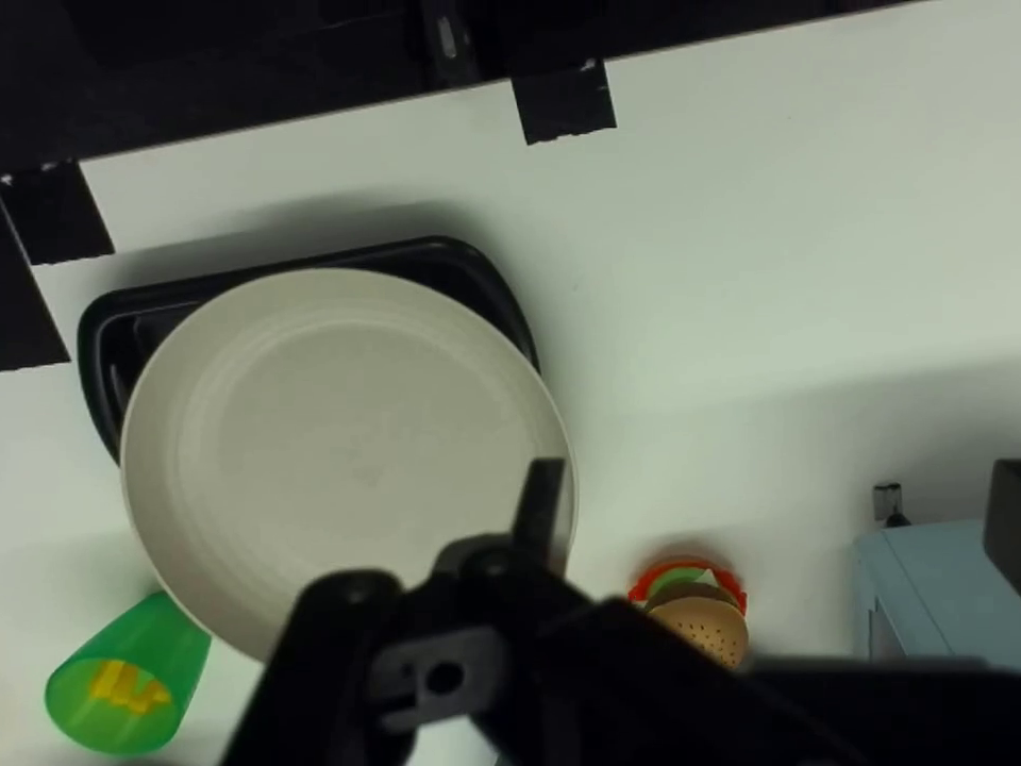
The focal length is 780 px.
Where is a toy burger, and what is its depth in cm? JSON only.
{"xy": [699, 616], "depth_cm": 47.5}
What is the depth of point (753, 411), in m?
0.48
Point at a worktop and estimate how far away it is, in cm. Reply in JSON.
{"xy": [789, 266], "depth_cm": 44.7}
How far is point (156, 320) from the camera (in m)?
0.44
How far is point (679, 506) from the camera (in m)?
0.51
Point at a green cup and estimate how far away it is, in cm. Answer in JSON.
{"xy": [162, 628], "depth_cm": 49.0}
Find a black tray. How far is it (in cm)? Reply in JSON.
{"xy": [455, 266], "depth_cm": 41.9}
